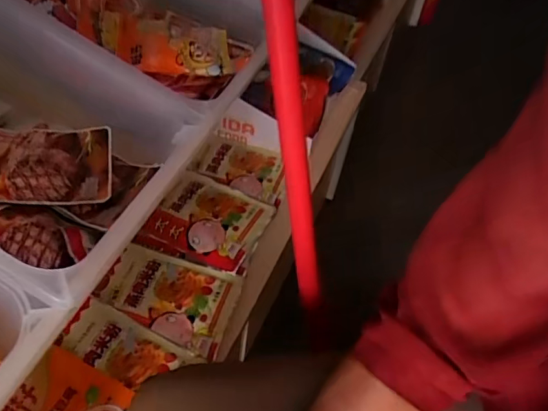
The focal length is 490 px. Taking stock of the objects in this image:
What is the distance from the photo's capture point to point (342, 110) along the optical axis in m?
1.013

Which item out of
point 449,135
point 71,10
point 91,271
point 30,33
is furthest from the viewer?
point 449,135

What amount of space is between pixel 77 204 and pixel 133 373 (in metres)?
0.250

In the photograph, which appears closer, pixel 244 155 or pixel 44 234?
pixel 44 234

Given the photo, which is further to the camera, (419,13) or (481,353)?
(419,13)

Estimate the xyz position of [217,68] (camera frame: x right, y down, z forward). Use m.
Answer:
(-0.057, -0.135, 0.484)

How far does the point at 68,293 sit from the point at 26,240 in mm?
88

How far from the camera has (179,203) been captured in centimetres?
72.0

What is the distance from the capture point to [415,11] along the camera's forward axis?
193.8 cm

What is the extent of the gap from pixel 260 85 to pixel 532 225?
0.526 metres

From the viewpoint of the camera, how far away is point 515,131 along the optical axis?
27.9 cm

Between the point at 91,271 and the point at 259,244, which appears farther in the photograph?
the point at 259,244

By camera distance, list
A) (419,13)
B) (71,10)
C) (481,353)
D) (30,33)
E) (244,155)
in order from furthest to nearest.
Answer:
(419,13)
(244,155)
(71,10)
(30,33)
(481,353)

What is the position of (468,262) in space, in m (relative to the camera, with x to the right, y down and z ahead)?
(0.115, 0.035, 0.310)

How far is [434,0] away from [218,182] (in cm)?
162.7

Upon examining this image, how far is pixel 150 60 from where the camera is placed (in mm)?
472

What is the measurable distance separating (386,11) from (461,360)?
111.5cm

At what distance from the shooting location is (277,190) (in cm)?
78.6

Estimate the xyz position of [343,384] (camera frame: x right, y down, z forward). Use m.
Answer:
(0.047, 0.126, 0.350)

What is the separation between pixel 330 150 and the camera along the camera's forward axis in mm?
1048

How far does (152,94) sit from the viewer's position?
406 millimetres

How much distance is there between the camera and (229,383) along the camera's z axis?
0.392m

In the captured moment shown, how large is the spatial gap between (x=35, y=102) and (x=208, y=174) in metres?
0.338
